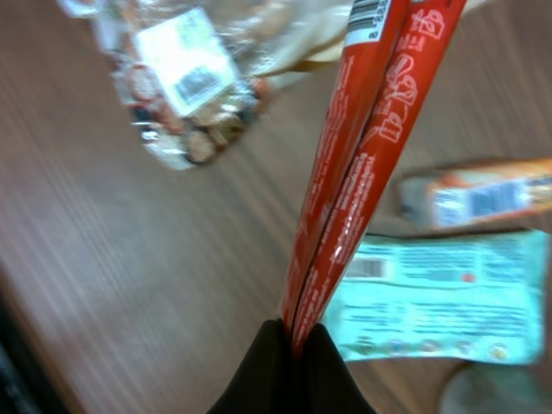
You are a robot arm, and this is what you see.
<question>For this image, determine the depth of the barcode located at 199,84. Reply in plain English.</question>
<answer>Somewhere near 0.203 meters.</answer>
<question>Please estimate the real-world length of the barcode located at 199,84, taking its longest visible dimension. Reply in plain English.</question>
<answer>Around 0.023 meters, longest side.</answer>
<question>Width across the barcode located at 199,84, please. Reply in plain English.</question>
<answer>Looks like 0.015 meters.</answer>
